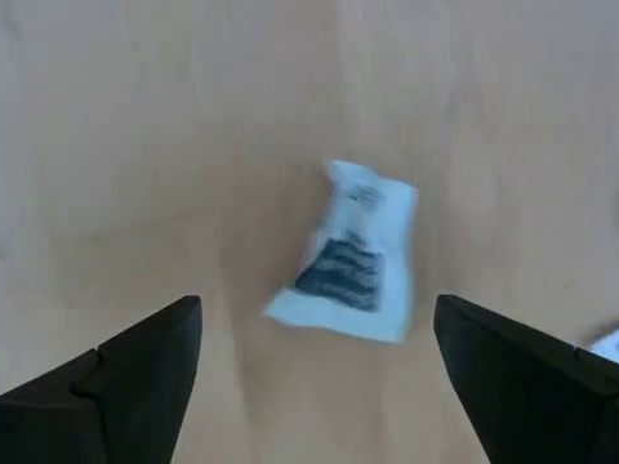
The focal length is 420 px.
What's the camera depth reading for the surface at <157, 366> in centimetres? 7.6 centimetres
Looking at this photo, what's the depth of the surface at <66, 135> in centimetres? 11.6 centimetres
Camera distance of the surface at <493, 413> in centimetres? 8.5 centimetres
